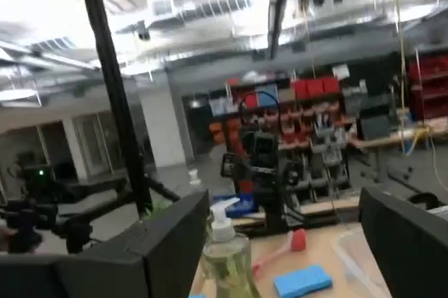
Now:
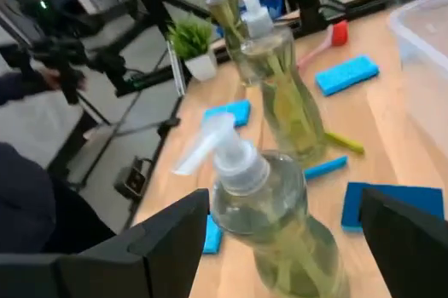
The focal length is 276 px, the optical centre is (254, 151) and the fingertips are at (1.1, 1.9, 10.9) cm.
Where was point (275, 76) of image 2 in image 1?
[230, 278]
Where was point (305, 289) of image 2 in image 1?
out of view
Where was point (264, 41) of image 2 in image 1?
[224, 246]
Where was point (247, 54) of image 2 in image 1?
[207, 256]
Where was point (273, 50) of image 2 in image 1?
[232, 255]
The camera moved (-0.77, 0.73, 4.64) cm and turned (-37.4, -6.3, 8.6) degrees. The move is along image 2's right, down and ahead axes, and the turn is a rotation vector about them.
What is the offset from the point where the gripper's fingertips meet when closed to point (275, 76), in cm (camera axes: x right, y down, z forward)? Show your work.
In image 1: (230, 278)
Lens distortion: small, but there's too little parallax to triangulate reliably
Depth ≈ 32.6 cm
Right of the camera = (x - centre x) × depth / focal length = (275 - 254) × 32.6 / 276 = 2.5 cm
Down from the camera = (y - centre y) × depth / focal length = (76 - 151) × 32.6 / 276 = -8.9 cm
From the fingertips = (right, down, depth) - fingertips = (2.5, -8.9, 32.6) - (1.1, 1.9, 10.9) = (1.4, -10.8, 21.7) cm
Between the fingers? no
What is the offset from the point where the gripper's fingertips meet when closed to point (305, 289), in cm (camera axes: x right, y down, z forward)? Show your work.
In image 1: out of view, so can't triangulate
Depth ≈ 20.4 cm
Right of the camera = (x - centre x) × depth / focal length = (305 - 254) × 20.4 / 276 = 3.8 cm
Down from the camera = (y - centre y) × depth / focal length = (289 - 151) × 20.4 / 276 = 10.2 cm
From the fingertips = (right, down, depth) - fingertips = (3.8, 10.2, 20.4) - (1.1, 1.9, 10.9) = (2.7, 8.3, 9.5) cm
Between the fingers? no
